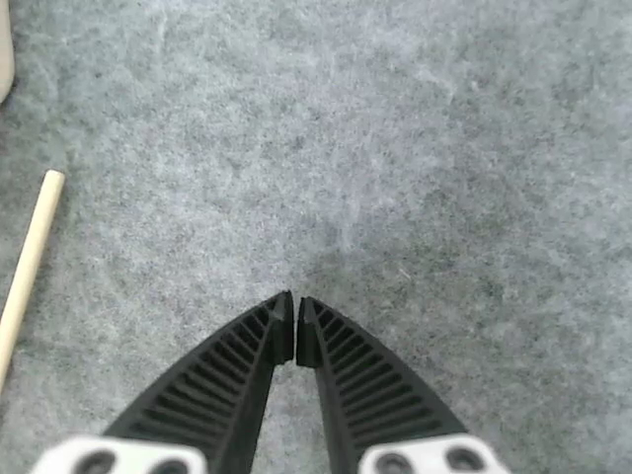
Operator: I'd like the distance from the camera to the point at (x=160, y=197). Answer in m. Leave out the unit.
Robot: 0.156
Operator: For this image, determine the depth of the point at (x=1, y=123). Answer in m. Leave out the unit.
Robot: 0.165
Operator: How far is the point at (x=33, y=202) from me, looking through this camera (m)? Leave out the unit.
Robot: 0.160
